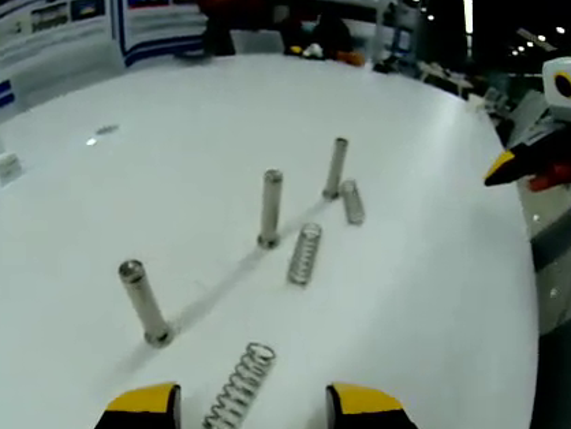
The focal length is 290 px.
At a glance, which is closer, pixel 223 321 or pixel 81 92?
pixel 223 321

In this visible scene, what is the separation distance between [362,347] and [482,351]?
9.7 cm

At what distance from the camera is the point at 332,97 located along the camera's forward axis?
61.6 centimetres

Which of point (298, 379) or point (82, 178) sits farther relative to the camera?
point (82, 178)

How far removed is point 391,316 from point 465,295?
77 mm

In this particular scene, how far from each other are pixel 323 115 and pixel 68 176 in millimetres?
405

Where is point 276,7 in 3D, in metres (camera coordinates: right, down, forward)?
(-0.012, -2.213, 2.516)

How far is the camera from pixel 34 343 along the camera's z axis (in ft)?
0.38

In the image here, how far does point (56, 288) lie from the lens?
0.15 metres

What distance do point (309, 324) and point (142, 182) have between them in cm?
21.2

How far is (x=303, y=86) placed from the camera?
2.241ft

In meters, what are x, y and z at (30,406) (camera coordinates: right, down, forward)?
(-0.137, 0.101, 0.084)

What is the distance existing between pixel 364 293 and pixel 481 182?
1.109ft

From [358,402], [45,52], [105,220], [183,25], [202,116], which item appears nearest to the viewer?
[358,402]

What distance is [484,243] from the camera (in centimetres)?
25.1

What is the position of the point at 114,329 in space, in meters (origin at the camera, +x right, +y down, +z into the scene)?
(-0.100, 0.066, 0.138)

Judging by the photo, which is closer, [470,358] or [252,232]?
[470,358]

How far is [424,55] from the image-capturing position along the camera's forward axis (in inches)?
176.63

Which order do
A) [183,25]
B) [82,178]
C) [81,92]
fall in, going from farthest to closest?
1. [183,25]
2. [81,92]
3. [82,178]

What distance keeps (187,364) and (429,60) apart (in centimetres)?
610.1

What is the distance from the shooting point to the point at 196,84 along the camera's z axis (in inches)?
25.35

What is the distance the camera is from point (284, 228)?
9.01 inches

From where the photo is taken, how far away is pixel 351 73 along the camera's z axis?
3.508 ft
